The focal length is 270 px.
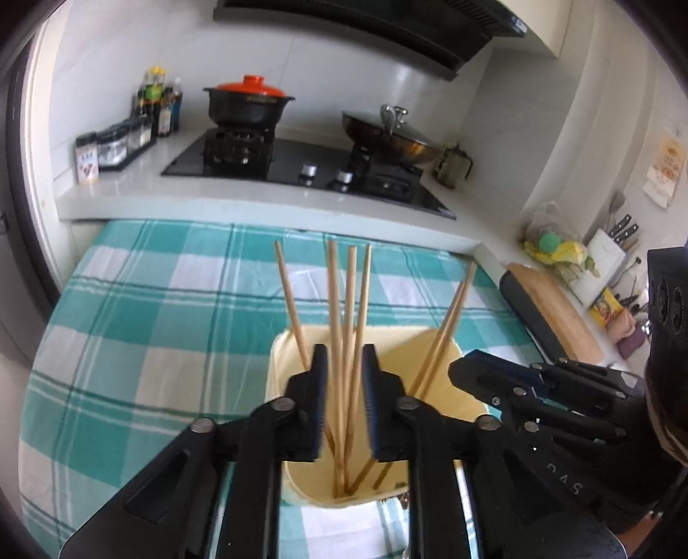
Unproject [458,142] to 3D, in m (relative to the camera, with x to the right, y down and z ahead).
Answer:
(0.488, -0.595, 0.926)

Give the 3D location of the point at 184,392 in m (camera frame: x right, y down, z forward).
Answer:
(-0.167, 0.115, 0.230)

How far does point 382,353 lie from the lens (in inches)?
8.62

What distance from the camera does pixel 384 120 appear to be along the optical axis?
0.450m

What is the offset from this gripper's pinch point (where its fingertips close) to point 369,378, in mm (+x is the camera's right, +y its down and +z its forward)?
(11, 2, -32)

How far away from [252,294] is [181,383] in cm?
16.4

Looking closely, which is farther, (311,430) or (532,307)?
(532,307)

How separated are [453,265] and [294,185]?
406 mm

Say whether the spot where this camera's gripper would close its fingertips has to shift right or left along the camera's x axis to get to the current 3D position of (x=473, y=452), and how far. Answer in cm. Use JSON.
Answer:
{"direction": "right", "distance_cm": 3.8}

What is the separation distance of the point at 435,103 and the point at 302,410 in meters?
1.184

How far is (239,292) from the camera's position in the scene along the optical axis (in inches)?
14.05

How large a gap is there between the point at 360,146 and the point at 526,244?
25.23 inches

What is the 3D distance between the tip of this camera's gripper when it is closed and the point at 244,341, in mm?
211

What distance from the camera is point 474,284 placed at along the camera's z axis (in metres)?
0.571

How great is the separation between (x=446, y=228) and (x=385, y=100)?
2.023ft

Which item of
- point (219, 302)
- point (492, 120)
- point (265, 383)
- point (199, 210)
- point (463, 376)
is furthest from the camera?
point (492, 120)

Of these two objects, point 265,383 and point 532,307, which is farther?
point 532,307

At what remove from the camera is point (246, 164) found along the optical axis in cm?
55.4

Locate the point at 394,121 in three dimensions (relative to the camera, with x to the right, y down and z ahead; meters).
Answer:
(0.105, -0.330, 0.457)

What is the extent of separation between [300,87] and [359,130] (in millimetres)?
375

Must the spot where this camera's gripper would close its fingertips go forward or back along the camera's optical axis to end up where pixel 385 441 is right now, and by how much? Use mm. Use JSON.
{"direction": "back", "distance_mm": 64}

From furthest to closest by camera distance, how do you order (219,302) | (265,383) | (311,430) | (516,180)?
1. (516,180)
2. (219,302)
3. (265,383)
4. (311,430)

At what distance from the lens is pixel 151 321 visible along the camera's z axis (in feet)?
0.894

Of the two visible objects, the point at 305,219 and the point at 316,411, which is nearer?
the point at 316,411

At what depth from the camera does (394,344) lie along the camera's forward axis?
0.723 feet

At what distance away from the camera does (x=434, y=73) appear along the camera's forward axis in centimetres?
76.8

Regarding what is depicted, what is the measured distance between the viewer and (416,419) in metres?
0.069
